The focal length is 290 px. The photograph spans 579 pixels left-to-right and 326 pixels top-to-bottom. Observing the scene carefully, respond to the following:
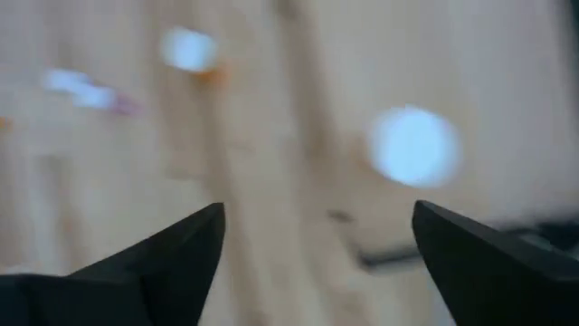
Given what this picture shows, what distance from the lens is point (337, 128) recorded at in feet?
1.26

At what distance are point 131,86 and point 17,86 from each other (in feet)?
0.52

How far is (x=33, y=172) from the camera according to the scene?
39.8 cm

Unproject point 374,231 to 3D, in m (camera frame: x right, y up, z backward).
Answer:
(0.108, -0.088, -0.383)

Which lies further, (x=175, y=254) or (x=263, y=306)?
(x=263, y=306)

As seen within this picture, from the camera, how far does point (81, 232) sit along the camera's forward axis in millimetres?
397

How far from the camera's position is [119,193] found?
15.53 inches

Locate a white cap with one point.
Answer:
(414, 145)

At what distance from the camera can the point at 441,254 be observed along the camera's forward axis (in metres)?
0.09

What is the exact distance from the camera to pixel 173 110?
1.283ft

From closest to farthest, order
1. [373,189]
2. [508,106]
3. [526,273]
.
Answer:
[526,273] < [508,106] < [373,189]

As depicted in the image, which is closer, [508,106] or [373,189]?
[508,106]

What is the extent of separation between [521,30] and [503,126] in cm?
10.0

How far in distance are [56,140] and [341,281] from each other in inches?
16.86

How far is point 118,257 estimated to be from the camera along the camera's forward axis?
0.211ft

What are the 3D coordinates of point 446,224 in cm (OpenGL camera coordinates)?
(4.6, -1.8, -8.7)

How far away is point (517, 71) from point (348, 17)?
202 millimetres

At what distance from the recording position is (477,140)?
12.00 inches
